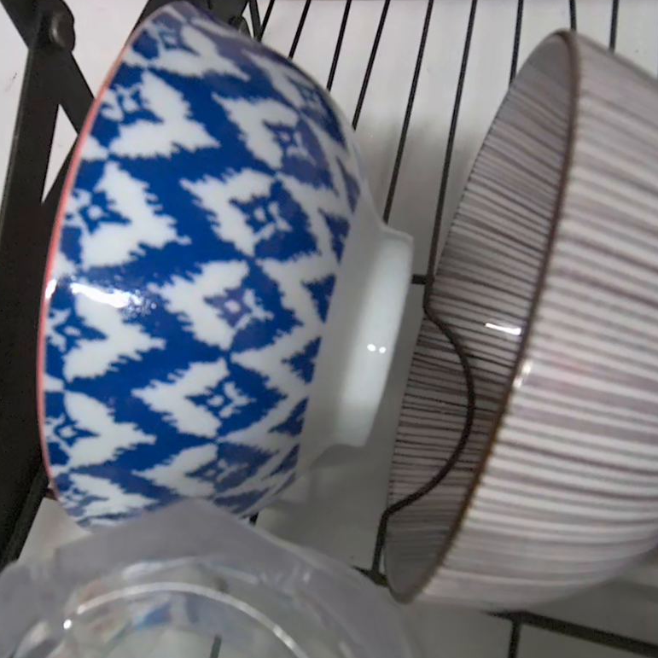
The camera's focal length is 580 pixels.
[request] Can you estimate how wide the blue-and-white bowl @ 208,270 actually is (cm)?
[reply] 4.9 cm.
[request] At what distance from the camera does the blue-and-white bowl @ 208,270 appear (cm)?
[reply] 9.4 cm.
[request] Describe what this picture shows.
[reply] Two patterned bowls, one blue and white and one striped, rest on their sides in a dark wire rack, with a clear, see-through object in front of them.
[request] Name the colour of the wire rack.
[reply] Black or very dark
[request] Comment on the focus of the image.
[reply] The image is somewhat soft and slightly blurry.
